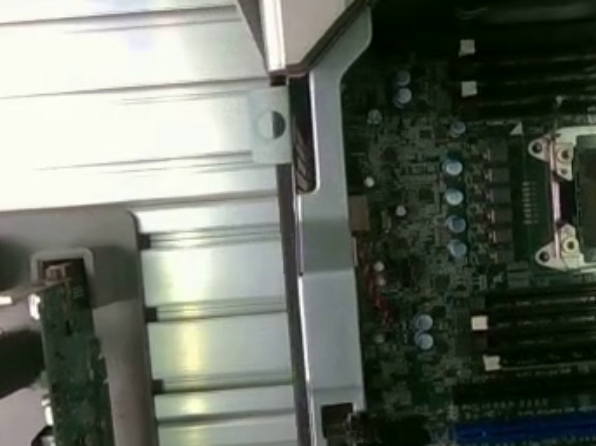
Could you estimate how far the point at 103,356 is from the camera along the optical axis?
1.228 feet

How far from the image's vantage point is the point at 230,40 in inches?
14.63

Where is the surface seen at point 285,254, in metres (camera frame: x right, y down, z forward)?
(-0.006, 0.016, 0.356)

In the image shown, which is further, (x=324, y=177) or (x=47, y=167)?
(x=47, y=167)

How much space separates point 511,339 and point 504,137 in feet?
0.340

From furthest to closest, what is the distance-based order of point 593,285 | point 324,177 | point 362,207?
point 593,285
point 362,207
point 324,177

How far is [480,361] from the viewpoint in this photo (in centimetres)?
34.6

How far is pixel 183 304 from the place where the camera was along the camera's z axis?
1.233 ft

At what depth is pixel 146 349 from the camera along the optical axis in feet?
1.232

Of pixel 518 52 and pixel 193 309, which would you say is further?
pixel 193 309

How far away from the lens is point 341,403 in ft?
0.665

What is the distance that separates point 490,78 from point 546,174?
0.057 meters

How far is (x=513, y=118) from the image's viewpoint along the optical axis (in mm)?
346

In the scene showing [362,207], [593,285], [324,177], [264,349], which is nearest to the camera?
[324,177]

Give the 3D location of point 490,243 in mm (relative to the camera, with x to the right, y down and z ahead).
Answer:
(99, 11, 345)

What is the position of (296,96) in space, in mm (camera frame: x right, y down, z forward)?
(0, -40, 219)

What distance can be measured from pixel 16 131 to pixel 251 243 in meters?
0.141

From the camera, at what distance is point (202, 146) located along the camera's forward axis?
37.4cm

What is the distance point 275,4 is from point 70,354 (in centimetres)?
18.9

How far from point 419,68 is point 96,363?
21.8cm

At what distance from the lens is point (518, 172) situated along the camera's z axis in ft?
1.133

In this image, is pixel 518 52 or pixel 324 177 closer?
pixel 324 177
